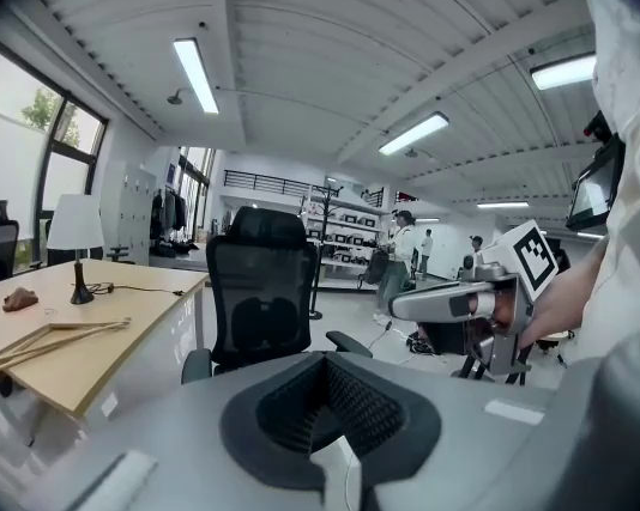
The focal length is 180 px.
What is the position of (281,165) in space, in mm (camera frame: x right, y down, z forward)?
(-1277, -2964, 5549)

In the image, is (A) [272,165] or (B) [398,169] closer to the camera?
(B) [398,169]

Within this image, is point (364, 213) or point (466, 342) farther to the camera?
point (364, 213)

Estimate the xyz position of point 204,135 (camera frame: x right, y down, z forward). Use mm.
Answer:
(-2253, -2366, 2825)

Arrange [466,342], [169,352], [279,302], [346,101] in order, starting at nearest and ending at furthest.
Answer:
[466,342] → [279,302] → [169,352] → [346,101]

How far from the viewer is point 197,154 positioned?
4.936m

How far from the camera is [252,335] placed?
2.395 feet

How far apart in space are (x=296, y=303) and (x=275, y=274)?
0.177m

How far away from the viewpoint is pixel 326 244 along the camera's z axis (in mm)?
3310

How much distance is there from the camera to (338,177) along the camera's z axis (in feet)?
17.193

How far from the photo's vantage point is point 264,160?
5479 mm

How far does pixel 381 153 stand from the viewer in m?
3.035

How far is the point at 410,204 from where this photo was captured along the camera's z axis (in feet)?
15.949

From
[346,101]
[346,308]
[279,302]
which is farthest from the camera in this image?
[346,308]

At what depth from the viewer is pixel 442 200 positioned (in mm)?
4198

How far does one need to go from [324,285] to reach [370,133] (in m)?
2.686

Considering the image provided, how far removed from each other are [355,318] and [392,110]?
2.754 metres

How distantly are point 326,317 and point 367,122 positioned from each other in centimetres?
283.2

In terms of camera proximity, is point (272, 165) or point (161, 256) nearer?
point (161, 256)

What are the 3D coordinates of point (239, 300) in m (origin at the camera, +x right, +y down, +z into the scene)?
(-0.342, 0.191, 0.712)

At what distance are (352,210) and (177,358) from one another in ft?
11.077

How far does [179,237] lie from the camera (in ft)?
14.177

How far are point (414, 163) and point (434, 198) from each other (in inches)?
64.52
